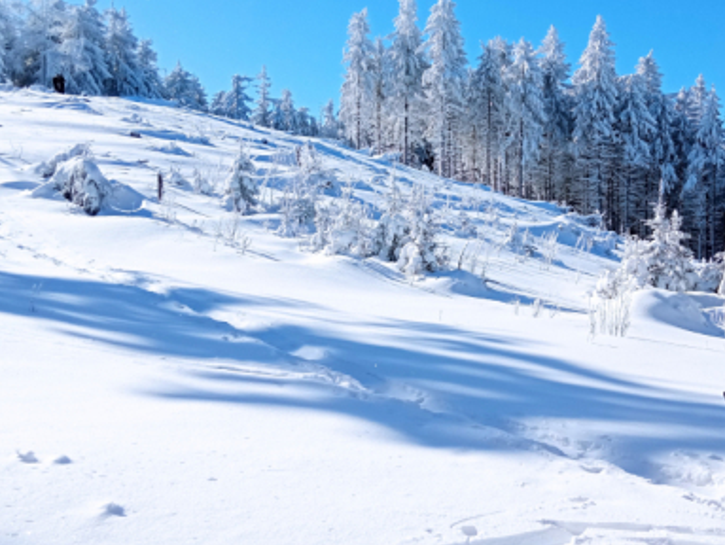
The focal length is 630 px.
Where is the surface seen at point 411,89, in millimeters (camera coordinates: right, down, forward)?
(3385, -12411, 42259)

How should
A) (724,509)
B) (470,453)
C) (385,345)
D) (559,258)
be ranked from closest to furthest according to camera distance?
(724,509), (470,453), (385,345), (559,258)

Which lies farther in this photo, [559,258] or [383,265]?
[559,258]

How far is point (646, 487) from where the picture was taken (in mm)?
2912

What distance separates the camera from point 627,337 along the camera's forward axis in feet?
23.8

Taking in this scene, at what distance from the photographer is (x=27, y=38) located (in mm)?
45901

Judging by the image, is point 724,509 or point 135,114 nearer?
point 724,509

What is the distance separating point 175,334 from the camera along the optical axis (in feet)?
18.9

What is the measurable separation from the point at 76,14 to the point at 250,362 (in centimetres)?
4522

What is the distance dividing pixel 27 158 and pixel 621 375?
1822 centimetres

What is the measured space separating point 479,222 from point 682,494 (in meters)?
18.8

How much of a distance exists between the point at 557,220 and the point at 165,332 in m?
22.7

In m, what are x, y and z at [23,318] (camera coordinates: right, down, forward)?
(-2.75, 0.36, 5.64)

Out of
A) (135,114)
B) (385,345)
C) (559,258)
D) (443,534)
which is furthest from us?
(135,114)

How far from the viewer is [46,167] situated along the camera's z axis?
16726 mm

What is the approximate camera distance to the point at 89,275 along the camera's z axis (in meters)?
8.61

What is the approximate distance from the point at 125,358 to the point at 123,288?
10.1 ft

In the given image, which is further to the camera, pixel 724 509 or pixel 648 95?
pixel 648 95

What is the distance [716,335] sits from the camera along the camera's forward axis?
29.7 ft

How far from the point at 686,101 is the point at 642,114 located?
8.44 meters

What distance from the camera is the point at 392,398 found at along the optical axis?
4.48 metres

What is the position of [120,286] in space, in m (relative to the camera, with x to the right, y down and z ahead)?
(-2.74, 0.14, 7.71)

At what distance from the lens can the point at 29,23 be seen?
45.5m
